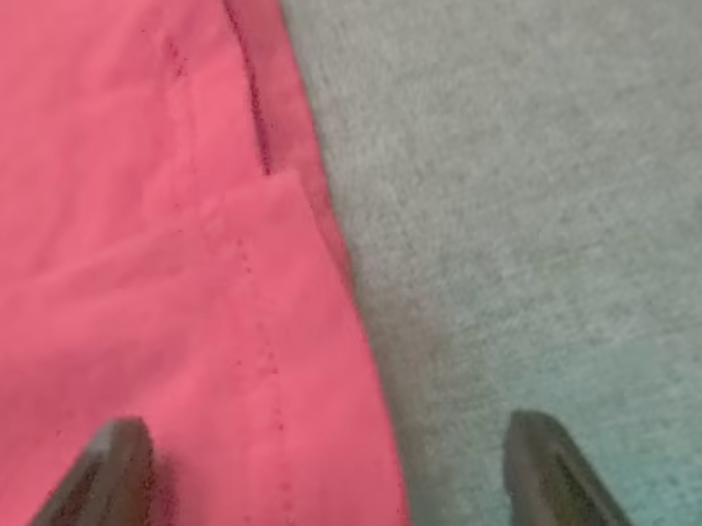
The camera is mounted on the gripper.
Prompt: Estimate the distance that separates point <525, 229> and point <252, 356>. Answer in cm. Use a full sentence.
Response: The 3D distance between point <525, 229> and point <252, 356> comes to 4.8 cm.

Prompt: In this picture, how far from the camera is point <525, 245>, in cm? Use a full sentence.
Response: The range from the camera to point <525, 245> is 13.6 cm.

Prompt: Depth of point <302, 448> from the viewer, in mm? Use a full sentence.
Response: Point <302, 448> sits 108 mm from the camera.

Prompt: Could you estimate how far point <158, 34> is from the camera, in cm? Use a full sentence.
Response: Seen from the camera, point <158, 34> lies at a depth of 17.4 cm.

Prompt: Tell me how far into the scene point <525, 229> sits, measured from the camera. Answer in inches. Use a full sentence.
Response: The camera is separated from point <525, 229> by 5.5 in.

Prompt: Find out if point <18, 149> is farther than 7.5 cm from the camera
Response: yes

